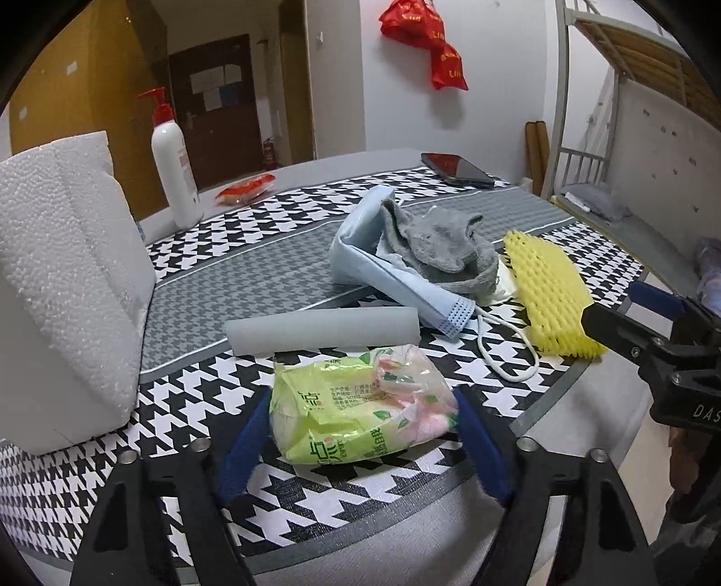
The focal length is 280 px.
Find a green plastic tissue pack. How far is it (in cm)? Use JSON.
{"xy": [384, 401], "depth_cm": 9.9}
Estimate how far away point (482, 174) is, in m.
0.360
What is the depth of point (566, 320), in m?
0.134
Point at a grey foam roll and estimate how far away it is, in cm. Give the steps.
Location: (349, 326)
Endpoints: (320, 310), (323, 347)
Apparent span = sqrt((323 - 320)^2 + (347 - 310)^2) = 37 px
Real span: about 2.1 cm
Distance from the camera = focal length * real span / apparent span = 280 * 2.1 / 37 = 15.9 cm
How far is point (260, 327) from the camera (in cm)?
14.4
